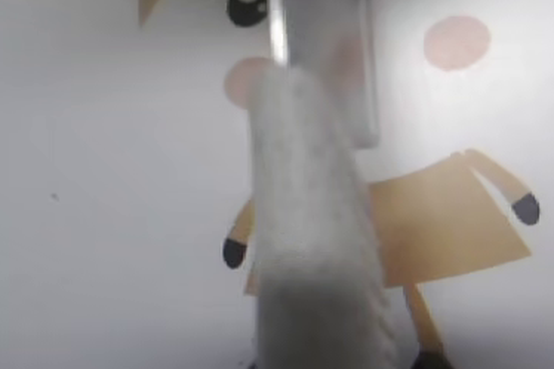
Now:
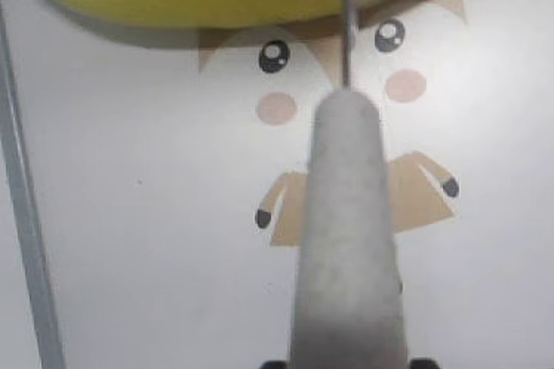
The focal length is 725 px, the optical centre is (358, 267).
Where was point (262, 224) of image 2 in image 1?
[233, 262]
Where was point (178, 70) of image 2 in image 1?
[108, 23]
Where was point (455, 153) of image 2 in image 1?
[535, 152]
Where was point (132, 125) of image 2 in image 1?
[44, 108]
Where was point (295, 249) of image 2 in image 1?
hidden
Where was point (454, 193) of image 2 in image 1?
[531, 218]
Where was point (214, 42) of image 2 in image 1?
out of view
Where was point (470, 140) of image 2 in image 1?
out of view
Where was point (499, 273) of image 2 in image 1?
out of view
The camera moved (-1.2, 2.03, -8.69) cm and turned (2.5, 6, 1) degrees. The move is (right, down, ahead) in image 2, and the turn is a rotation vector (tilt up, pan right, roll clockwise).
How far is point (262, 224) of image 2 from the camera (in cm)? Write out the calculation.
In image 1: (233, 262)
Lens distortion: small
Corrected for the turn = (233, 262) rotated by (-2.5, -6, -1) degrees = (153, 297)
Parallax in x = 153 - 262 = -109 px
Pixels from centre = 153 - 358 = -205 px
Depth = (focal length × move right - pixels from centre × move ahead) / parallax = (725 × (-1.2) - (-205) × (-8.69)) / (-109) = (-870 - 1781.45) / (-109) = -2651.45 / (-109) = 24.3 cm
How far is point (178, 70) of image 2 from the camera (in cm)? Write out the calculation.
In image 1: (108, 23)
Lens distortion: small
Corrected for the turn = (108, 23) rotated by (-2.5, -6, -1) degrees = (20, 53)
Parallax in x = 20 - 178 = -158 px
Pixels from centre = 20 - 358 = -338 px
Depth = (focal length × move right - pixels from centre × move ahead) / parallax = (725 × (-1.2) - (-338) × (-8.69)) / (-158) = (-870 - 2937.22) / (-158) = -3807.22 / (-158) = 24.1 cm
